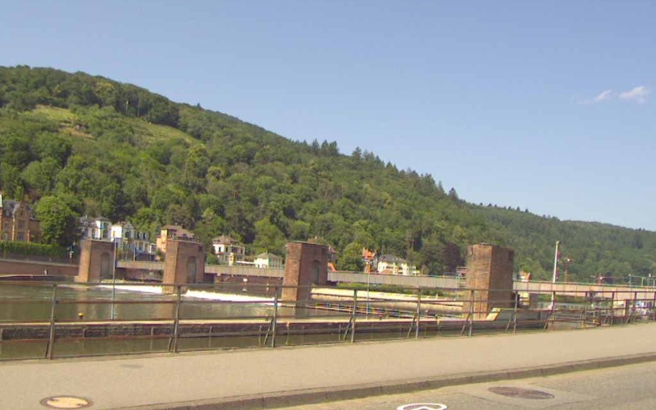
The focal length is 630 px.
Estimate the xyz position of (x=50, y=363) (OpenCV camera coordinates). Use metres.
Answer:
(-3.56, 1.94, 7.56)

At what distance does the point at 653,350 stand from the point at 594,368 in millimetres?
3917

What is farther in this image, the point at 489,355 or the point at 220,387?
the point at 489,355

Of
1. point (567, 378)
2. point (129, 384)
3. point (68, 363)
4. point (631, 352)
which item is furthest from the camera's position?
point (631, 352)

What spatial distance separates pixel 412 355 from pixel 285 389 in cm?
383

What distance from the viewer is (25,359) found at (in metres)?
7.58

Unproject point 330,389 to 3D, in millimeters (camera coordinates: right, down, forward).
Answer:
(28, 2231, 7900)

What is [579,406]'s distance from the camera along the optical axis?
8.10 meters

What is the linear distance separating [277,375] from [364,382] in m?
1.14

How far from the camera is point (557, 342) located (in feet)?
46.3

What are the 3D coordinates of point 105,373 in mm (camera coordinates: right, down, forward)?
(-2727, 1971, 7297)

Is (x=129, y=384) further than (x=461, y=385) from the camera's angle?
No

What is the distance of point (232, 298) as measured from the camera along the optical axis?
33.8 feet

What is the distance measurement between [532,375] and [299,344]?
3.74 meters

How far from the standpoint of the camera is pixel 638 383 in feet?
33.6

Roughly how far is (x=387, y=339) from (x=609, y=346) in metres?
5.19

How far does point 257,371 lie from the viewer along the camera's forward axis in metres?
8.23

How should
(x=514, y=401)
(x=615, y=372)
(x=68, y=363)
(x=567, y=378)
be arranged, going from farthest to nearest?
(x=615, y=372), (x=567, y=378), (x=514, y=401), (x=68, y=363)

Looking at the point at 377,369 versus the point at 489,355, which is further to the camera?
the point at 489,355

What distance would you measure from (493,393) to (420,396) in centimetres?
112

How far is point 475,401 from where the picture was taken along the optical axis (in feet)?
26.6

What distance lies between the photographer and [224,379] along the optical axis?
24.8 feet

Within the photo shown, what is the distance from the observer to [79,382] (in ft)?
22.1
